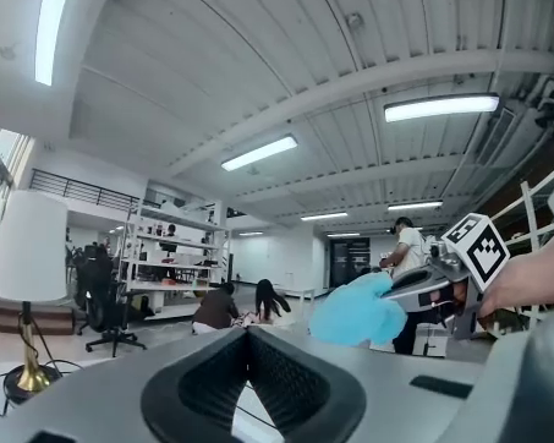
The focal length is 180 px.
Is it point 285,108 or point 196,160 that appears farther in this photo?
point 196,160

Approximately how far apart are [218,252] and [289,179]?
2242 millimetres

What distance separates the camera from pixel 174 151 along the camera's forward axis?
2.735 metres

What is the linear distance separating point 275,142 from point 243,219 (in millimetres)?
3580

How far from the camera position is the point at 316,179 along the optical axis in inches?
148.32

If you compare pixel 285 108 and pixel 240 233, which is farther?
pixel 240 233

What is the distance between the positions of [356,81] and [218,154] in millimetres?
2285

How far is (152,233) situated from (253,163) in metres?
2.121

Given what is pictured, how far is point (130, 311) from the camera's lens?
4.659 ft

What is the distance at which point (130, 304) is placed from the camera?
1357 millimetres

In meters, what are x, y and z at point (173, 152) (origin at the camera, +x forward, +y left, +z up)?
(2.768, 1.739, 1.232)

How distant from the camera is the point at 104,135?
2.023 meters

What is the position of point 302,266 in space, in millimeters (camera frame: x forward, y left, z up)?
(5200, -751, -1264)

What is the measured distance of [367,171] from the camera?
3.287 m

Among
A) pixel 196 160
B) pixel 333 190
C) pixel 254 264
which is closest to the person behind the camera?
pixel 196 160

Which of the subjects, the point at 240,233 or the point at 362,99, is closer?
the point at 362,99

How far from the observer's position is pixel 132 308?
1.504 meters

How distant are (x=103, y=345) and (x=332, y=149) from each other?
4083 mm

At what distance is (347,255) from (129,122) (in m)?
6.005

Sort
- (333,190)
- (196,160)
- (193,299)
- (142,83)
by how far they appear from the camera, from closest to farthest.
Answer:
1. (142,83)
2. (196,160)
3. (193,299)
4. (333,190)

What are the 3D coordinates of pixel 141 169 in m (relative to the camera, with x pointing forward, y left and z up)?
(2.744, 2.411, 1.004)

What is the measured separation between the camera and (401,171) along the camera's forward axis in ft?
9.847

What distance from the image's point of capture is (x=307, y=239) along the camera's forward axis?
5.294 metres
